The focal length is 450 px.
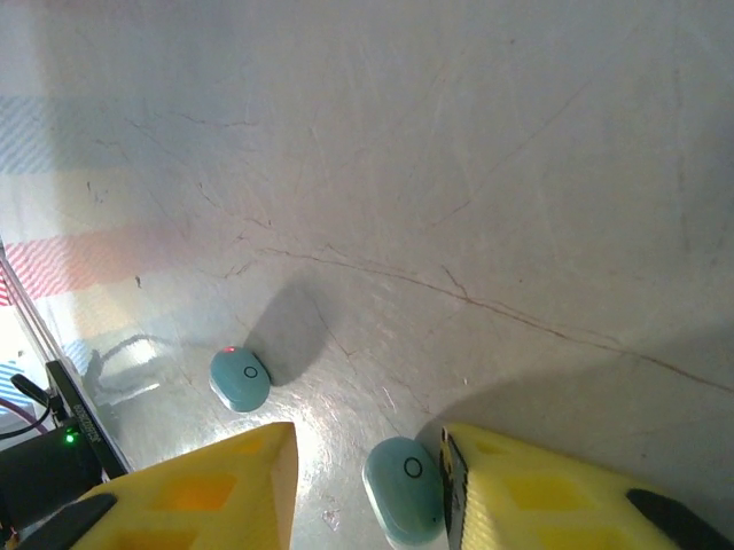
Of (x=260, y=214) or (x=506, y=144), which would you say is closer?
(x=506, y=144)

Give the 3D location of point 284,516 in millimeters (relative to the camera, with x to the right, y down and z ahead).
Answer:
(-14, 43, 81)

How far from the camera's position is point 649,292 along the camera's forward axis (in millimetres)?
61

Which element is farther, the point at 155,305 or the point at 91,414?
the point at 91,414

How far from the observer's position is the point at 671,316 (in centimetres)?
6.0

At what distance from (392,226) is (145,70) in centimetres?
11.5

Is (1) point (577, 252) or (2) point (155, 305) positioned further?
(2) point (155, 305)

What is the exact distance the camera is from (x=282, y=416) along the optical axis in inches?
5.57

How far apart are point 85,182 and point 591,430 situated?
0.806ft

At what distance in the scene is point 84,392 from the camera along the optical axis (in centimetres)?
36.5

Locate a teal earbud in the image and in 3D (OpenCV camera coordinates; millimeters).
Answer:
(404, 490), at (9, 44, 92)

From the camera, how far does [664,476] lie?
0.216 feet

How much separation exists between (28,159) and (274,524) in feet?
1.10

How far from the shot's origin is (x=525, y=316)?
75 millimetres

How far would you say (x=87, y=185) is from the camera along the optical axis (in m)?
0.22

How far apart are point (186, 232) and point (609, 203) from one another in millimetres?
136

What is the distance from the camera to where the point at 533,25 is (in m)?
0.06

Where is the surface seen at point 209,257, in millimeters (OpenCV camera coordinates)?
(-51, -6, 150)
